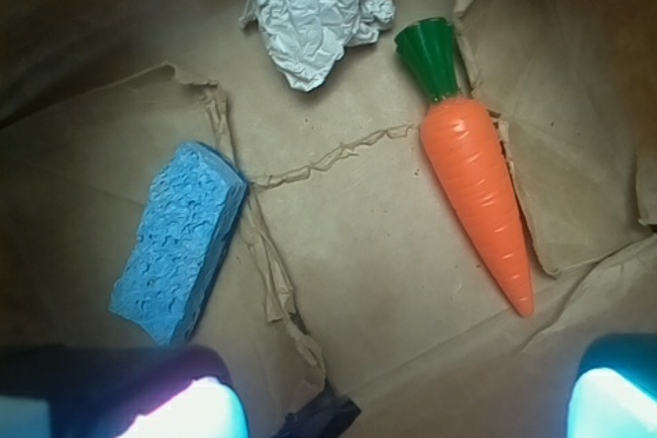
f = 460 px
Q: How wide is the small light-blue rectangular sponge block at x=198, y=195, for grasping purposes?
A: 3.1 centimetres
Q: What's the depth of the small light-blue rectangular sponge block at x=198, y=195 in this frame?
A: 15.6 centimetres
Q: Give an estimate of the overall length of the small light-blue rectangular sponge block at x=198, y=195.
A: 6.9 centimetres
